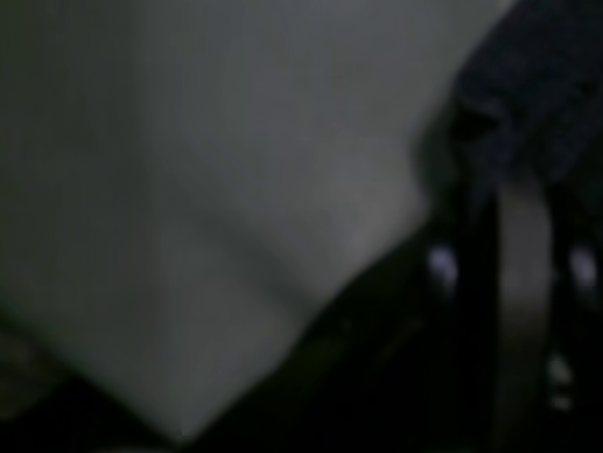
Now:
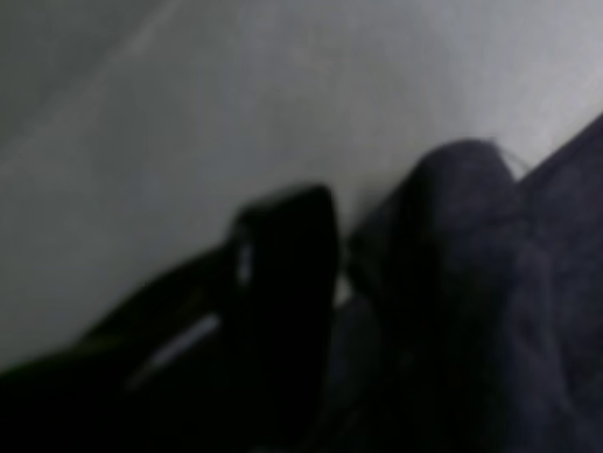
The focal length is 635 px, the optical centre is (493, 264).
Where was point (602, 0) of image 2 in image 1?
out of view
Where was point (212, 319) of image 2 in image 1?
on the gripper
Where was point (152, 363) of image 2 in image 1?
on the gripper
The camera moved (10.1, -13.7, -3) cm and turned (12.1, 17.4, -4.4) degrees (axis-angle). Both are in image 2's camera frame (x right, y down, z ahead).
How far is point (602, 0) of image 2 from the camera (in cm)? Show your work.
Same point in image 1: out of view, so can't triangulate
Depth by eye ≈ 20.4 cm
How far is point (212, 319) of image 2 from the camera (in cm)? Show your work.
Same point in image 1: it moves with the camera, so can't triangulate
Depth by eye ≈ 7.4 cm
